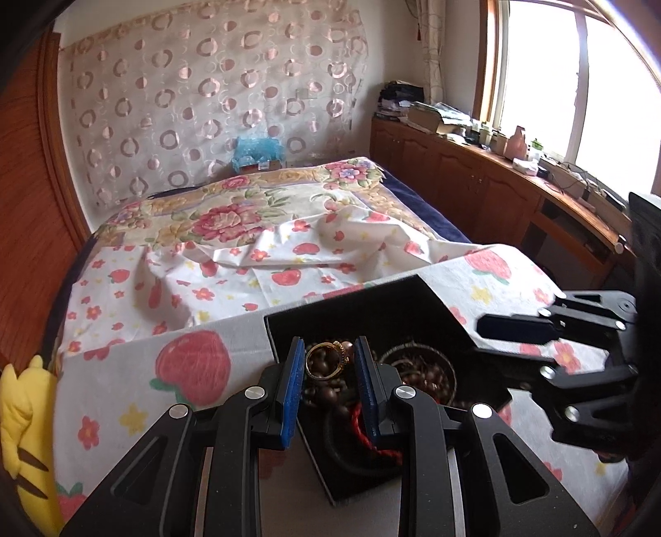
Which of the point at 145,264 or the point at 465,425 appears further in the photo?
the point at 145,264

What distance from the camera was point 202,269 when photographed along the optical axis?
64.8 centimetres

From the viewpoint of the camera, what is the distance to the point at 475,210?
1245 millimetres

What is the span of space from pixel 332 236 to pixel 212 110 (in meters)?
1.424

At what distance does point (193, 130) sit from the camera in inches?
53.01

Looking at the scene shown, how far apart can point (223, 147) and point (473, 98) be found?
72.91 inches

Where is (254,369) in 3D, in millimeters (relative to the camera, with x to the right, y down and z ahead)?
(-62, 72, 194)

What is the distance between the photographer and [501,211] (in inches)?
42.61

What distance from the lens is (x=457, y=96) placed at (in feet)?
4.446

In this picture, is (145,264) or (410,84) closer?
(145,264)

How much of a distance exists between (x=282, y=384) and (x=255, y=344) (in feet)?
0.455

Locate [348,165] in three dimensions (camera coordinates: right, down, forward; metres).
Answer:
(0.092, -0.601, 1.228)

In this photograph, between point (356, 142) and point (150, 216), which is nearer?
point (150, 216)

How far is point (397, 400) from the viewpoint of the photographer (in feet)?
0.239

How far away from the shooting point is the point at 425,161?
1483 millimetres

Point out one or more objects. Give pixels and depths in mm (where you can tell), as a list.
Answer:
- black open box [372,297]: 189 mm
- dark bangle [417,368]
- yellow plush toy [20,433]
- gold ring [327,363]
- floral quilt [231,215]: 912 mm

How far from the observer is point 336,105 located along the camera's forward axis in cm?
160.2

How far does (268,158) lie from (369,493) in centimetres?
187.6
